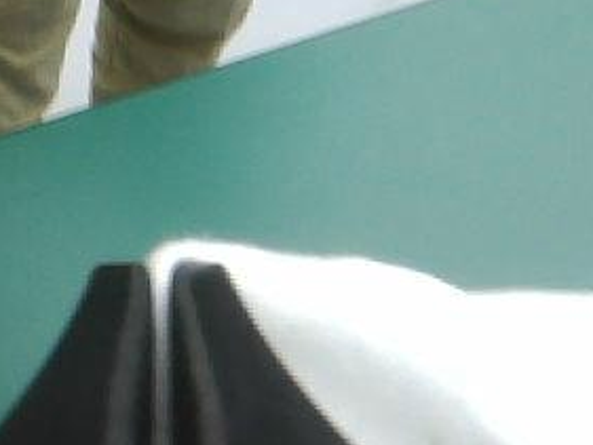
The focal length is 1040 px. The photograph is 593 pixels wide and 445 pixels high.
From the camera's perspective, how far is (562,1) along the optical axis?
0.746 m

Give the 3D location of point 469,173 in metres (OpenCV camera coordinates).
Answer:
(0.104, -0.031, 0.657)

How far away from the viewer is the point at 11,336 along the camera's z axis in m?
0.583

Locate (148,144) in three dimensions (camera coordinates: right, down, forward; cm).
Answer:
(-9.4, -4.9, 66.5)

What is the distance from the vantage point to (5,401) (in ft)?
1.841

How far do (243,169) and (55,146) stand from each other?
0.403 ft

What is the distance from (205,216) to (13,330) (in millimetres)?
131

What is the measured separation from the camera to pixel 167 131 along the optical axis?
0.671 meters

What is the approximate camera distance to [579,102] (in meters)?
0.693

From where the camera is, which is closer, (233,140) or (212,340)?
(212,340)

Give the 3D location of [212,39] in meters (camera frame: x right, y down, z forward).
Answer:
(-0.089, -0.197, 1.114)

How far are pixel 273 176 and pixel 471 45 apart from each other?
0.568ft

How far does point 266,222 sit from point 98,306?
52.9cm

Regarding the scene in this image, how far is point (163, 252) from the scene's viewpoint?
24.30 inches

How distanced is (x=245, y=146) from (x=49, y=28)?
1.126 ft

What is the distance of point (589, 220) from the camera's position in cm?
64.2

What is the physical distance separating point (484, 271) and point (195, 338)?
532mm

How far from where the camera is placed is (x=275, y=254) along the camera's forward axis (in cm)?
61.9

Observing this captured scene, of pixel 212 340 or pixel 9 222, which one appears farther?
pixel 9 222

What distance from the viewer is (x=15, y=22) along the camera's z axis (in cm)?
88.7
